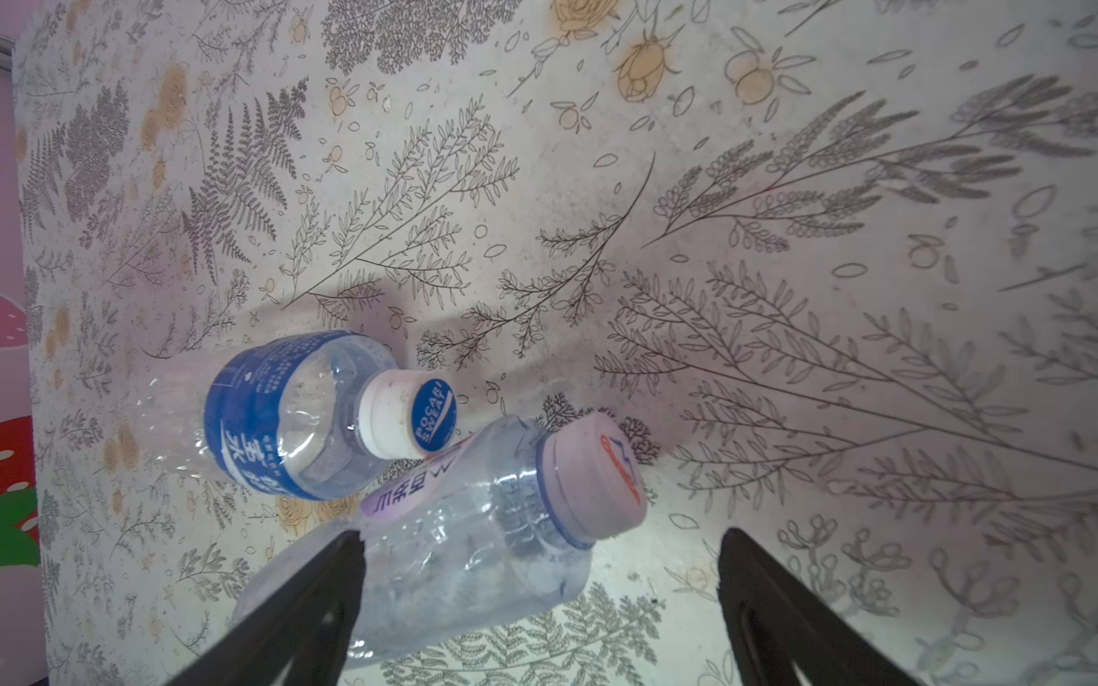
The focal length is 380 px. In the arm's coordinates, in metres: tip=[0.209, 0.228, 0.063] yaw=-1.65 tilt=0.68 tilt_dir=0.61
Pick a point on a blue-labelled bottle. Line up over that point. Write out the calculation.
Blue-labelled bottle: pixel (295, 415)
Where the gripper would land: (564, 536)
Error right in the picture: about -0.094 m
Error up in the picture: about 0.026 m
Picture right, in the arm's axes = (cos(yaw), sin(yaw)) = (cos(-1.65), sin(-1.65)) = (-0.079, -0.997)
Picture up, in the arm's axes = (-sin(yaw), cos(yaw)) = (0.997, -0.079)
Move = error right * picture right + error up * picture up = -0.094 * (-0.079, -0.997) + 0.026 * (0.997, -0.079) = (0.033, 0.092) m
New position = tip + move = (0.209, 0.228) + (0.033, 0.092) = (0.242, 0.320) m
Length of the move = sqrt(0.033^2 + 0.092^2) = 0.098 m
Lined up before moving (within 0.02 m)? 0.098 >= 0.02, so no
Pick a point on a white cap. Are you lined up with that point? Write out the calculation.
White cap: pixel (409, 401)
Where the gripper would land: (564, 536)
Error right in the picture: about -0.058 m
Error up in the picture: about 0.031 m
Picture right, in the arm's axes = (cos(yaw), sin(yaw)) = (cos(-1.65), sin(-1.65)) = (-0.079, -0.997)
Picture up, in the arm's axes = (-sin(yaw), cos(yaw)) = (0.997, -0.079)
Move = error right * picture right + error up * picture up = -0.058 * (-0.079, -0.997) + 0.031 * (0.997, -0.079) = (0.035, 0.055) m
New position = tip + move = (0.209, 0.228) + (0.035, 0.055) = (0.244, 0.283) m
Length of the move = sqrt(0.035^2 + 0.055^2) = 0.065 m
Lined up (within 0.02 m)? 0.065 >= 0.02, so no
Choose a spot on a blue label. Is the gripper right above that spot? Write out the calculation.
Blue label: pixel (249, 384)
Where the gripper would land: (564, 536)
Error right in the picture: about -0.116 m
Error up in the picture: about 0.035 m
Picture right, in the arm's axes = (cos(yaw), sin(yaw)) = (cos(-1.65), sin(-1.65)) = (-0.079, -0.997)
Picture up, in the arm's axes = (-sin(yaw), cos(yaw)) = (0.997, -0.079)
Move = error right * picture right + error up * picture up = -0.116 * (-0.079, -0.997) + 0.035 * (0.997, -0.079) = (0.044, 0.113) m
New position = tip + move = (0.209, 0.228) + (0.044, 0.113) = (0.253, 0.341) m
Length of the move = sqrt(0.044^2 + 0.113^2) = 0.121 m
Lined up (within 0.02 m)? 0.121 >= 0.02, so no
